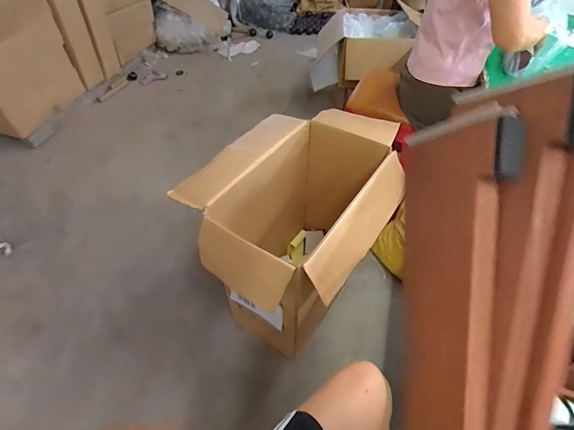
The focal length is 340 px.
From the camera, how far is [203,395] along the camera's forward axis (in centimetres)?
107.4

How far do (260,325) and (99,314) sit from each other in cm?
53.7

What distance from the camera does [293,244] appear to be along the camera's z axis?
1.32m

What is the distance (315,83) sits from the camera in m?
1.88

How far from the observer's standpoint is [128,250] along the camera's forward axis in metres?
1.57

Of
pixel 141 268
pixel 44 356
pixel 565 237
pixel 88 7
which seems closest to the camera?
pixel 565 237

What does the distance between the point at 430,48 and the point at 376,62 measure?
2.332 ft

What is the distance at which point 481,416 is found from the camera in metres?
0.18

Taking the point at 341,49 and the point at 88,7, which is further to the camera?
the point at 88,7

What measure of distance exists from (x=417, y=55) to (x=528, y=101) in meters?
1.07

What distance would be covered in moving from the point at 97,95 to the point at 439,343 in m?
2.53

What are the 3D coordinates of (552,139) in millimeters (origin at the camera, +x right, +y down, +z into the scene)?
(130, -37, 164)

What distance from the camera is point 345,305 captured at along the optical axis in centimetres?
112.6

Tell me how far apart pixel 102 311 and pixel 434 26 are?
4.509 ft

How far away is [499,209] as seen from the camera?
188 mm

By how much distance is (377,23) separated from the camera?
6.084ft

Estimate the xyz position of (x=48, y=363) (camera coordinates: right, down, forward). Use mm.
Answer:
(-747, 464, 1049)

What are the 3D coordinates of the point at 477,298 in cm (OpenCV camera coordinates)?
(10.4, 4.6, 18.4)

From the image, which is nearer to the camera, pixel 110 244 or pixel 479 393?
pixel 479 393

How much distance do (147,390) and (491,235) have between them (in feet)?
3.88

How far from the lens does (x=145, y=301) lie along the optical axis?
1141mm

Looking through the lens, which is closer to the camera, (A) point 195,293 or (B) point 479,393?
(B) point 479,393

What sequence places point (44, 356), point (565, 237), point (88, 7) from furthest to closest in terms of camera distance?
point (88, 7), point (44, 356), point (565, 237)
